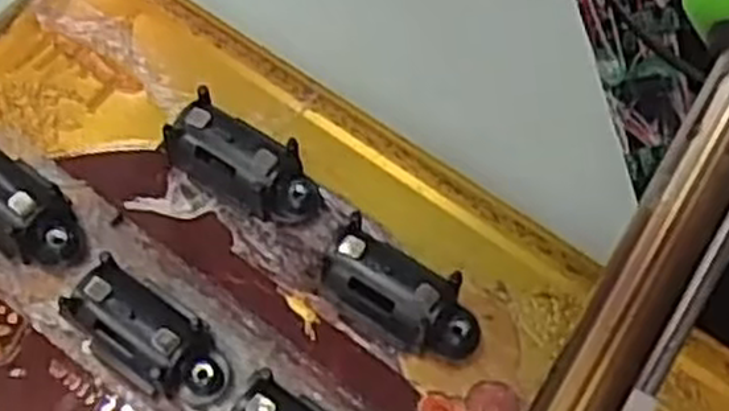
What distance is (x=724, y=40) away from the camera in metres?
0.17

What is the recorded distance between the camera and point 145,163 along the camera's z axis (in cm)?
21.8

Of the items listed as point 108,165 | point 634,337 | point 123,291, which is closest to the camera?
point 634,337

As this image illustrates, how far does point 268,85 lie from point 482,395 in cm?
8.5

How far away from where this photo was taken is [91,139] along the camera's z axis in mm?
221

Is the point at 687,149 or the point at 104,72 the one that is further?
the point at 104,72

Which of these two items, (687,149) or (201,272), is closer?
(687,149)

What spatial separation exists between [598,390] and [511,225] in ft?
0.20

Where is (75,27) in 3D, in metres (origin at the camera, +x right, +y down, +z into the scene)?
(-0.070, -0.043, 0.235)

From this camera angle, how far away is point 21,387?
7.58 inches

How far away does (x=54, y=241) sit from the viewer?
20.0 cm

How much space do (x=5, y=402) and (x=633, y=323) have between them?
0.12 metres

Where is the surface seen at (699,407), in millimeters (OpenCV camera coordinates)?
(66, 40, 197)

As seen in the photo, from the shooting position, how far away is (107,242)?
207 millimetres

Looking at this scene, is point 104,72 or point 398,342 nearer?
point 398,342

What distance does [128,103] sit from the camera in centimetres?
22.6

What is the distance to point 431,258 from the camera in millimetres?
209

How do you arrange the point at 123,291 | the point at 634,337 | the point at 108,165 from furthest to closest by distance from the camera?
the point at 108,165, the point at 123,291, the point at 634,337

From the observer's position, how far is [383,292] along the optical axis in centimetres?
19.4

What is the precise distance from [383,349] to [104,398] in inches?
2.23

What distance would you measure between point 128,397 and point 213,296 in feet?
0.09

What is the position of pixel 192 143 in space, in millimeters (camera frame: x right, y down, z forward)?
(-37, -13, 208)

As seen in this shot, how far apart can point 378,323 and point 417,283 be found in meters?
0.01
